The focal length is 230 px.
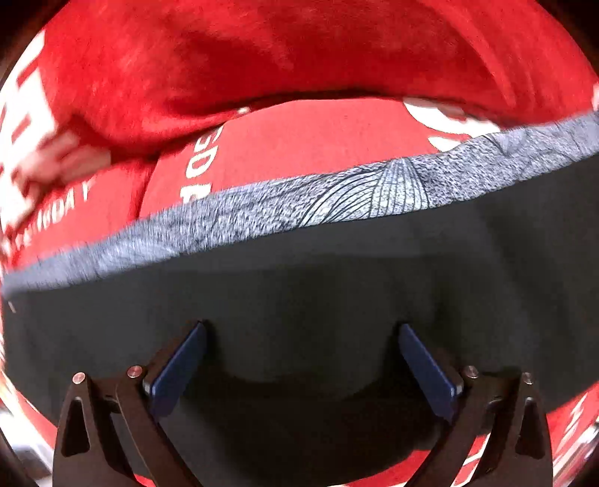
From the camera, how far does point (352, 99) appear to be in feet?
0.551

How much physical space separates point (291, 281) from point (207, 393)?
0.074 m

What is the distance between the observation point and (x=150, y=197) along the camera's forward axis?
0.608 feet

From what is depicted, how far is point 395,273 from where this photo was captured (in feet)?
0.348

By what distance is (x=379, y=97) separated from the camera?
0.552 feet

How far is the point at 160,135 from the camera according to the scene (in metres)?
0.170

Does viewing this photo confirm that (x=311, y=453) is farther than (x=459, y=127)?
No

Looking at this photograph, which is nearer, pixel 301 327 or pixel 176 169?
pixel 301 327

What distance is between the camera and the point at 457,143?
0.149 meters

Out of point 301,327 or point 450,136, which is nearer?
point 301,327

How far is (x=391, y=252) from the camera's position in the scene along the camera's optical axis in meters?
0.109

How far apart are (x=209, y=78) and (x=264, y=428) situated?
9.54 inches

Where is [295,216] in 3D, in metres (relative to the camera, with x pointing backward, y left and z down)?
(-0.115, 0.002, -0.019)

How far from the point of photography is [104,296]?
0.405 ft

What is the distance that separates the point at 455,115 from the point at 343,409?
267mm

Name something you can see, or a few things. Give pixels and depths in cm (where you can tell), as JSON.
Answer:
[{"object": "pants", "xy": [300, 281], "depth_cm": 11.0}, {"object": "mottled grey patterned band", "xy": [337, 202]}]

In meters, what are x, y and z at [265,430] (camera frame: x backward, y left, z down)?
(-0.087, 0.016, 0.085)

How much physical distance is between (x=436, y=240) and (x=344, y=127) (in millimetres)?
111
